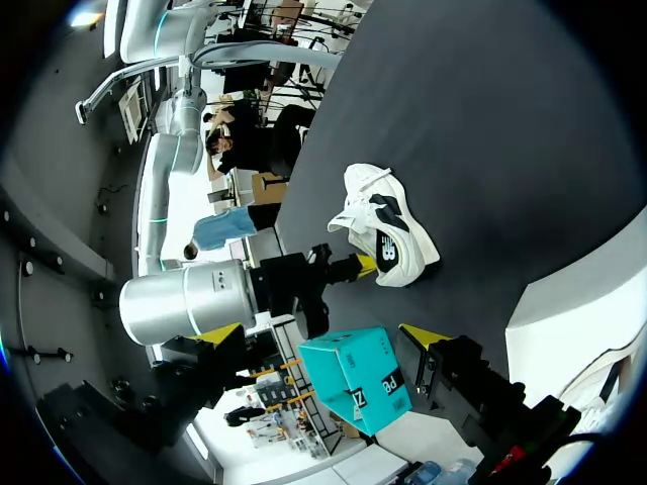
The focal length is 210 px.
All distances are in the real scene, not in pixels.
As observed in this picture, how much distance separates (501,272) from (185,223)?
397.2 cm

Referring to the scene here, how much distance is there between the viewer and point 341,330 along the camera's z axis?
0.772m

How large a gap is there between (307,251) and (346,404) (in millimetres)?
646

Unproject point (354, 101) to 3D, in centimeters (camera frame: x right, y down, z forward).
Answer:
(8.3, -36.9, 44.4)

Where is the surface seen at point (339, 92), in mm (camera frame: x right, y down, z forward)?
(49, -435, 482)

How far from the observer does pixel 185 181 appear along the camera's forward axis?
3.422 meters

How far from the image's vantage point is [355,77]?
409mm

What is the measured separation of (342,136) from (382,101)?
17.3cm

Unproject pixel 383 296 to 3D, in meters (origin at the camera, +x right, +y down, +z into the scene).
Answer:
(0.157, 0.125, 0.517)

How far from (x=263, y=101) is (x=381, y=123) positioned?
1163 mm

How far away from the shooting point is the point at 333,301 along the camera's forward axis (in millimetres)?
785

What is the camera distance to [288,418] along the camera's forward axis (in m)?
2.535

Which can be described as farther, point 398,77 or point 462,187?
point 398,77

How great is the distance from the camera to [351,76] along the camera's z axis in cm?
42.0

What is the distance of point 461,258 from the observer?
30.8 centimetres

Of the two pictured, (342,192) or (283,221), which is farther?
(283,221)

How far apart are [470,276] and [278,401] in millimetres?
2946

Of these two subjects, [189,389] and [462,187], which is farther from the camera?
[462,187]

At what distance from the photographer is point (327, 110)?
551 millimetres

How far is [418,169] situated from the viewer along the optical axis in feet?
1.151

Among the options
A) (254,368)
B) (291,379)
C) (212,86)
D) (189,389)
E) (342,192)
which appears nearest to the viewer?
(189,389)

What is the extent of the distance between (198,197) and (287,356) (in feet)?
10.464

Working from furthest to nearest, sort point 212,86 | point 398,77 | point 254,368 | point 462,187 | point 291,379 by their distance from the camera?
point 212,86
point 291,379
point 254,368
point 398,77
point 462,187
